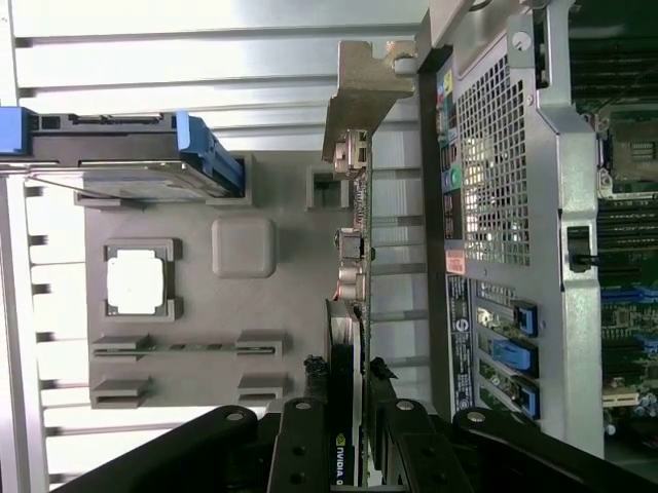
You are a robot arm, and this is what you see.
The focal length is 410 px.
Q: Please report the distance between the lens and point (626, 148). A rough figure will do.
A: 32 cm
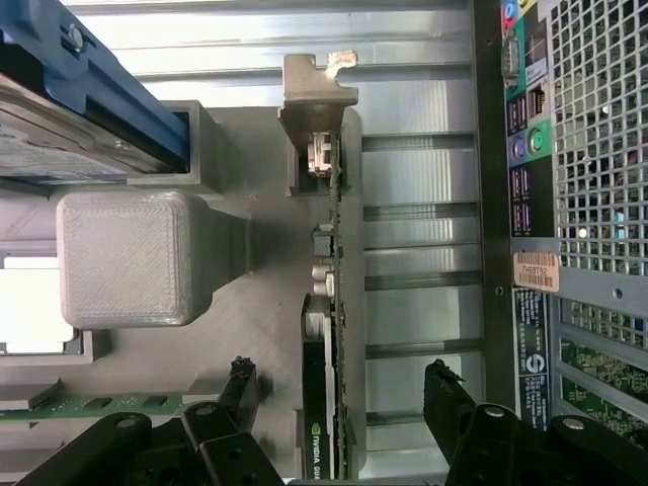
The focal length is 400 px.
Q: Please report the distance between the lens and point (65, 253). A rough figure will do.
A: 8 cm
